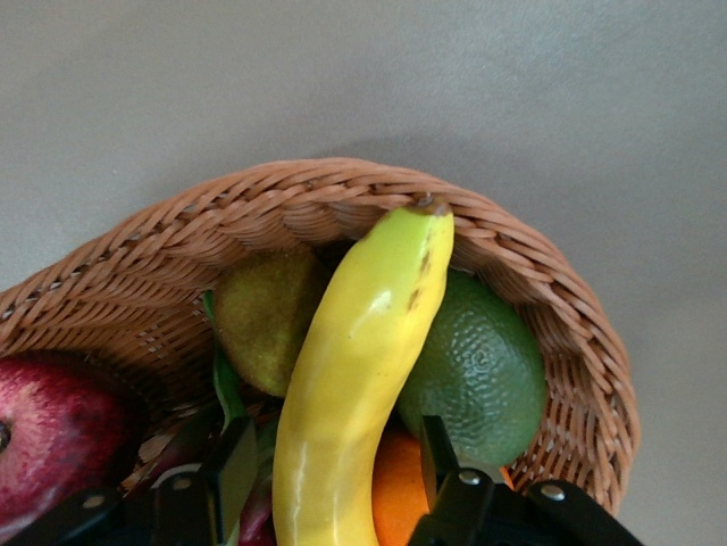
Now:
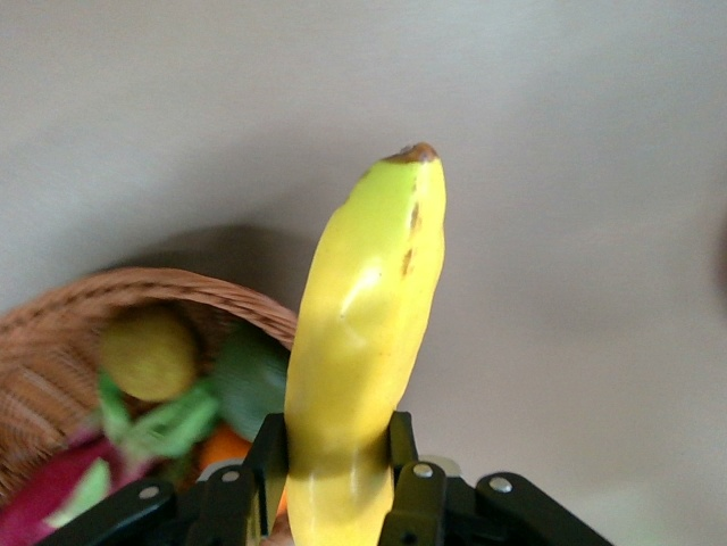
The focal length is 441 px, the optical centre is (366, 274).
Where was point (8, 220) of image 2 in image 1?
[92, 145]
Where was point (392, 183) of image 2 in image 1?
moved
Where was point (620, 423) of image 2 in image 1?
out of view
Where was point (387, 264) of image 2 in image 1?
moved
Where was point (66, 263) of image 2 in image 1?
hidden
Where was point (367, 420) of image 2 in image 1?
moved
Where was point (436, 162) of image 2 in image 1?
moved
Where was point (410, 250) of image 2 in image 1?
moved
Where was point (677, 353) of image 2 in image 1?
out of view
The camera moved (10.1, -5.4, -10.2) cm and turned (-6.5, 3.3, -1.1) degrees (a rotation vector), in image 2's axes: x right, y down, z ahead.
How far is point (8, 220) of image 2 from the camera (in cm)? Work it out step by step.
Same point in image 1: (92, 145)
Lens distortion: small
With the camera's turn undone = (92, 145) rotated by (6.5, -3.3, 1.1) degrees = (46, 76)
Disparity in y = 76 - 220 = -144 px
Pixels from centre = 76 - 274 = -198 px
Depth = (focal length * move down - pixels from centre * move ahead) / disparity = (441 * (-5.4) - (-198) * (-10.2)) / (-144) = (-2381.4 - 2019.6) / (-144) = -4401 / (-144) = 30.6 cm
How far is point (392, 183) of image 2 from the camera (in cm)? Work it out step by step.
Same point in image 1: it moved, so can't triangulate
Depth ~ 11.9 cm
